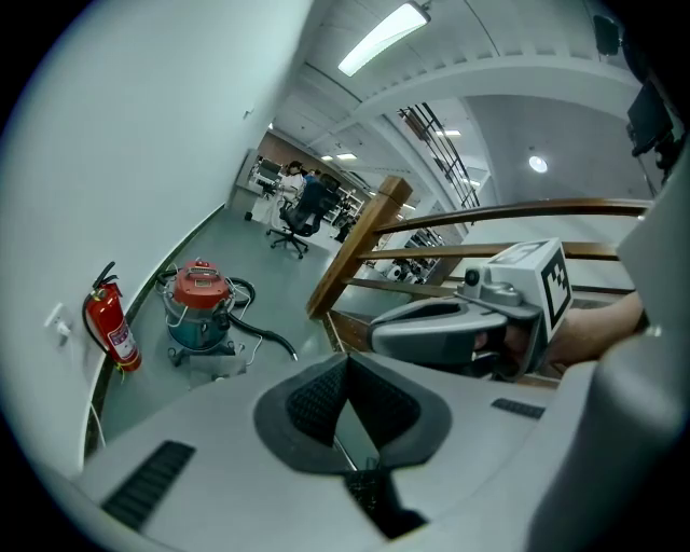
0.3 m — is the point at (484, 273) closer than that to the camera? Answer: Yes
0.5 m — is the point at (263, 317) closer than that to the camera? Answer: No
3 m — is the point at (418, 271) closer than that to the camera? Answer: No
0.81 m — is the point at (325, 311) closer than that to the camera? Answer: No
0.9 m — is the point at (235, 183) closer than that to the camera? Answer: No
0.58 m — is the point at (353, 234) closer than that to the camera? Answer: No
